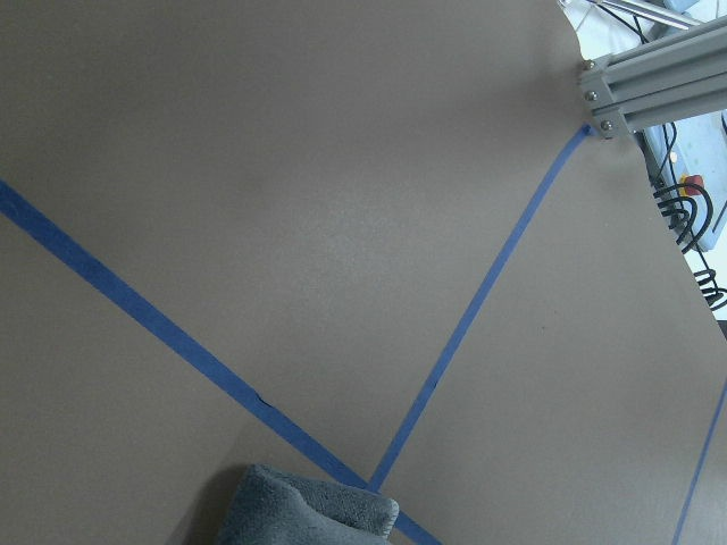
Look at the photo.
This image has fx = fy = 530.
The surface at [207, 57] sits 27 centimetres from the camera.
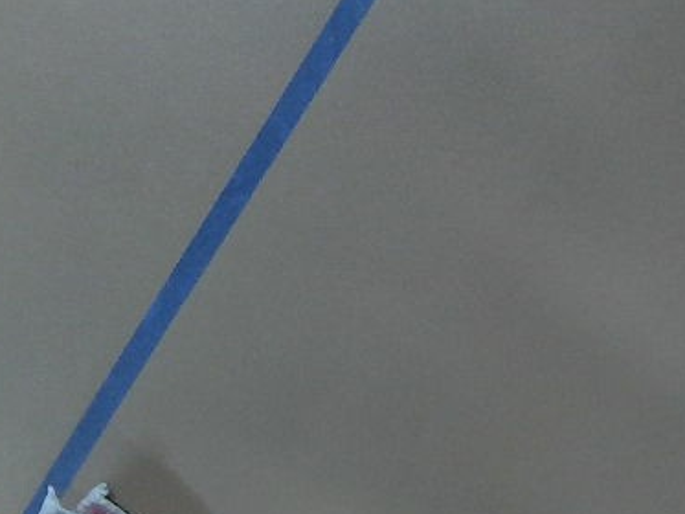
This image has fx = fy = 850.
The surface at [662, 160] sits 27 centimetres from the camera.
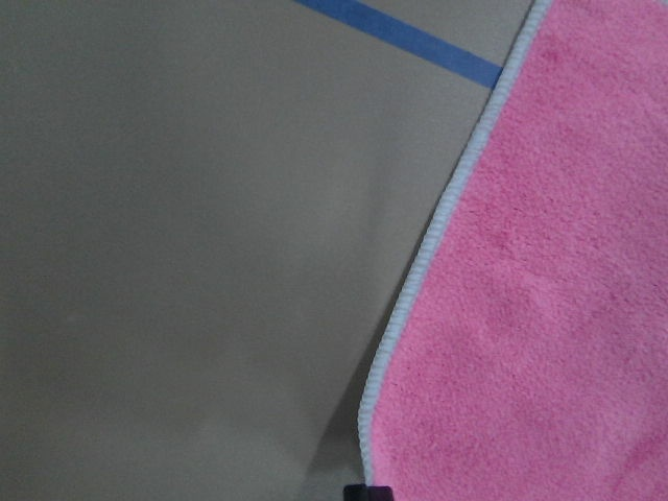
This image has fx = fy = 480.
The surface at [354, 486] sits 16 centimetres from the camera.
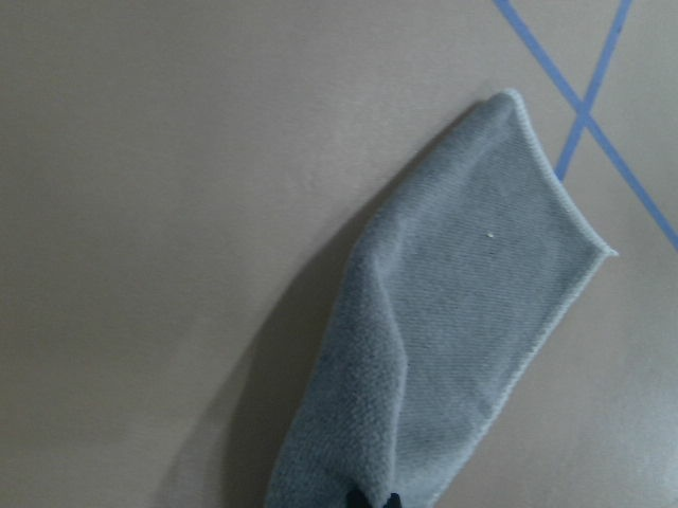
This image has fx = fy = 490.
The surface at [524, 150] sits 28 centimetres from the camera.
